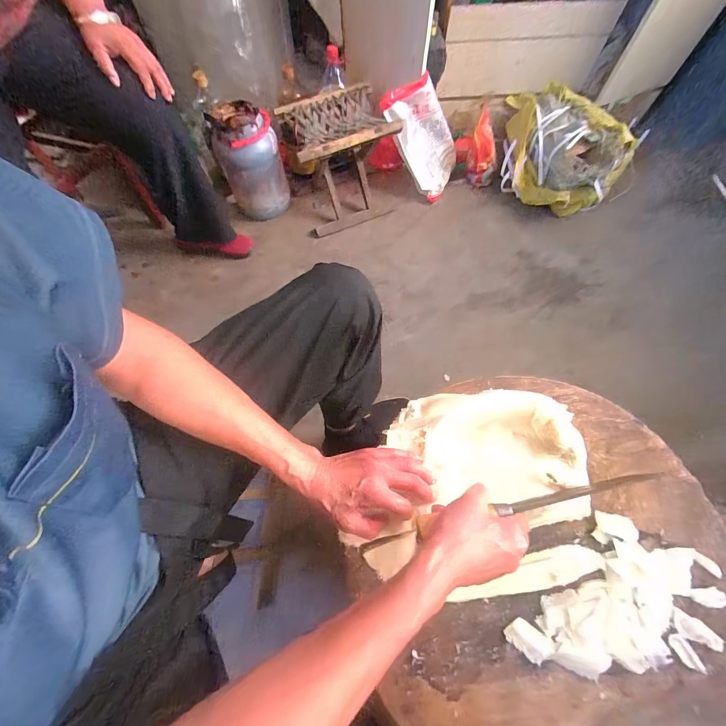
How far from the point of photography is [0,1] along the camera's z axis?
0.478m

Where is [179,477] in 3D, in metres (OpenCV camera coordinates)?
(-0.203, 0.126, 0.357)

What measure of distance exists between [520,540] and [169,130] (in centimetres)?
93.0

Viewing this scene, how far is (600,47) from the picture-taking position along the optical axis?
951mm

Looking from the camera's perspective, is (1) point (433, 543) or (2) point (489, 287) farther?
(2) point (489, 287)

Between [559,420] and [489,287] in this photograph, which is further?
[489,287]

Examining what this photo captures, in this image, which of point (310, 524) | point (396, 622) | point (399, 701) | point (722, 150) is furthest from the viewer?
point (722, 150)

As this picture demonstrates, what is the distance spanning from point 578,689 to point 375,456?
31.9cm

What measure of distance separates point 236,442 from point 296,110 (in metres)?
0.892

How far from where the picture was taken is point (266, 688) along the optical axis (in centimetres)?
22.8

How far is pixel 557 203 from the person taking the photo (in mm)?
963

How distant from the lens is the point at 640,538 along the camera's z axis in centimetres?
39.0

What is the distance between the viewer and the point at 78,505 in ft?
0.651

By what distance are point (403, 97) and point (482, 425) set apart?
2.844ft

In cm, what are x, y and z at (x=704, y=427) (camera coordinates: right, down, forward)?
(77.9, 14.7, 73.8)

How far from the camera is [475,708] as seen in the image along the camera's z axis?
0.343 metres

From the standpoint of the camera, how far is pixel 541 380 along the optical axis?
0.473 metres

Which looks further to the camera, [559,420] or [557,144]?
[557,144]

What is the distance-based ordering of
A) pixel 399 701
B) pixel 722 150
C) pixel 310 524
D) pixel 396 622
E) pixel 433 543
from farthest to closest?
pixel 722 150 > pixel 310 524 > pixel 399 701 > pixel 433 543 > pixel 396 622

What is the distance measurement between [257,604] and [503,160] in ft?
4.172

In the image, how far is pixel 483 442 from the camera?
1.411 feet

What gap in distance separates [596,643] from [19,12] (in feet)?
3.791

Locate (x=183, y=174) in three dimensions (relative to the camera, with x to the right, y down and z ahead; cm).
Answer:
(-43.1, -45.4, 77.9)
